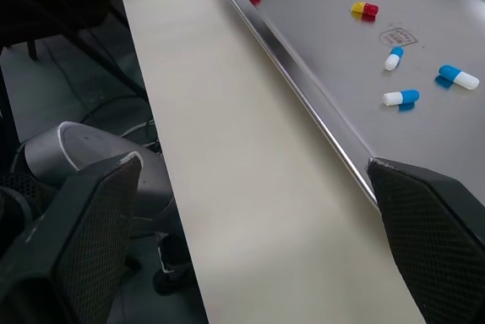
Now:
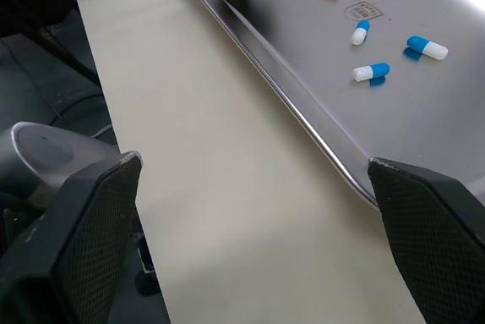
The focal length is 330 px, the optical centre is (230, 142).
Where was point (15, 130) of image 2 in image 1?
[61, 129]
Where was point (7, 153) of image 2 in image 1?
[53, 150]
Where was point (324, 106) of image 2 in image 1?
[356, 127]
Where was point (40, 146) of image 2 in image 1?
[82, 145]
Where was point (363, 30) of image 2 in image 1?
[396, 57]
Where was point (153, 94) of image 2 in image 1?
[196, 106]
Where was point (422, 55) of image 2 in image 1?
[453, 84]
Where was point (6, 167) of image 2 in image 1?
[52, 163]
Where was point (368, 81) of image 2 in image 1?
[398, 106]
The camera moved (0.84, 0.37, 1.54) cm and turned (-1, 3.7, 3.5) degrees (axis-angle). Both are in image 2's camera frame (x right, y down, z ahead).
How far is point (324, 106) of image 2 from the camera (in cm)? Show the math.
Match in image 1: (356, 127)
Lens distortion: small
Corrected for the turn = (356, 127) rotated by (1, -3.7, -3.5) degrees = (331, 115)
Disparity in y = 115 - 106 = 9 px, too small to triangulate
Depth ≈ 17.4 cm
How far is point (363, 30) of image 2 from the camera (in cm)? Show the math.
Match in image 1: (396, 57)
Lens distortion: small
Corrected for the turn = (396, 57) rotated by (1, -3.7, -3.5) degrees = (365, 44)
Disparity in y = 44 - 30 = 14 px
Pixels from centre = 44 - 142 = -98 px
Depth = (focal length · move down - pixels from centre · move ahead) / disparity = (330 · 0.37 - (-98) · 1.54) / 14 = (122.1 - (-150.92)) / 14 = 273.02 / 14 = 19.5 cm
